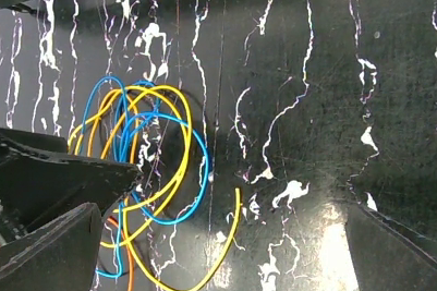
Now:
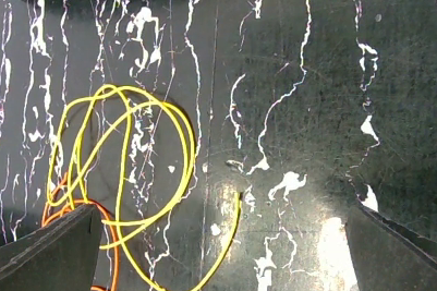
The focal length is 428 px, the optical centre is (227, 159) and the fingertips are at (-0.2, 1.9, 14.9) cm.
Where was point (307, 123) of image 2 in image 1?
[310, 134]
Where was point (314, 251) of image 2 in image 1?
[316, 256]
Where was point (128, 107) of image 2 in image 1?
[135, 118]
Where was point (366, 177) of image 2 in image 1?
[366, 185]
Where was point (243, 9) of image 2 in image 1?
[248, 25]
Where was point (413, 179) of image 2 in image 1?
[411, 187]
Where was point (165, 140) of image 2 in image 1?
[171, 150]
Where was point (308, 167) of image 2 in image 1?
[311, 176]
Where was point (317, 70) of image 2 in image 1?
[319, 83]
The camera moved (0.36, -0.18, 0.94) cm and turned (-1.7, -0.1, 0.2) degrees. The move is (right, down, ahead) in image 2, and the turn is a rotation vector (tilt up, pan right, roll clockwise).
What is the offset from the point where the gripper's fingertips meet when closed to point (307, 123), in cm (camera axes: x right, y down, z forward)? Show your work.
Match in image 1: (310, 134)
Lens distortion: small
Corrected for the turn = (310, 134) rotated by (1.7, 0.1, -0.2) degrees = (311, 121)
Shift in x = 311 − 307 = 4 px, too small to triangulate
Depth ≈ 21.0 cm
Right of the camera = (x − centre x) × depth / focal length = (307 − 227) × 21.0 / 428 = 3.9 cm
Down from the camera = (y − centre y) × depth / focal length = (123 − 159) × 21.0 / 428 = -1.8 cm
From the fingertips = (right, down, depth) − fingertips = (3.9, -1.8, 21.0) − (-0.2, 1.9, 14.9) = (4.1, -3.7, 6.1) cm
If I closed now, would that point be between the fingertips? no
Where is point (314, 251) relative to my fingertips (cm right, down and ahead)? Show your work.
Match in image 1: (316, 256)
Lens distortion: small
Corrected for the turn = (316, 256) rotated by (1.7, 0.1, -0.2) degrees = (317, 242)
Shift in y = 242 − 251 = -9 px, too small to triangulate
Depth ≈ 20.7 cm
Right of the camera = (x − centre x) × depth / focal length = (314 − 227) × 20.7 / 428 = 4.2 cm
Down from the camera = (y − centre y) × depth / focal length = (251 − 159) × 20.7 / 428 = 4.4 cm
From the fingertips = (right, down, depth) − fingertips = (4.2, 4.4, 20.7) − (-0.2, 1.9, 14.9) = (4.4, 2.5, 5.8) cm
If I closed now, would that point be between the fingertips? no
